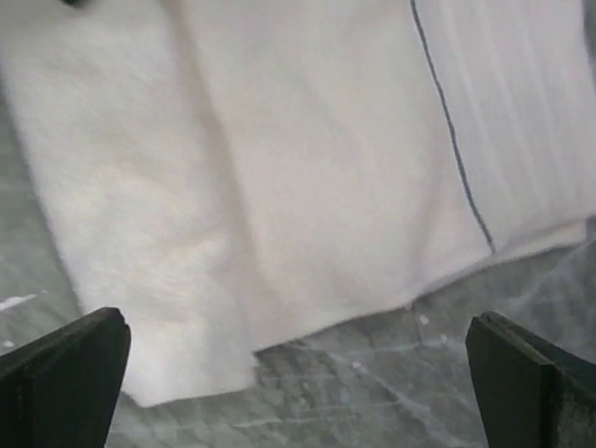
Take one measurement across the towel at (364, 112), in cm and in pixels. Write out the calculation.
Real span ≈ 22.7 cm
Edges: (43, 207), (586, 48)
Span in pixels = sqrt((586 - 43)^2 + (207 - 48)^2) = 566 px
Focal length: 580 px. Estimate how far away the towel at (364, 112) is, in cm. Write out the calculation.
Distance from the camera = focal length * real span / span in pixels = 580 * 22.7 / 566 = 23.3 cm
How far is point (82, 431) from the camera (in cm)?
12.2
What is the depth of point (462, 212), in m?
0.25
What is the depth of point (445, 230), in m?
0.25
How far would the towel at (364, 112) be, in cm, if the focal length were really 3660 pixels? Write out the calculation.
Distance from the camera = focal length * real span / span in pixels = 3660 * 22.7 / 566 = 146.8 cm
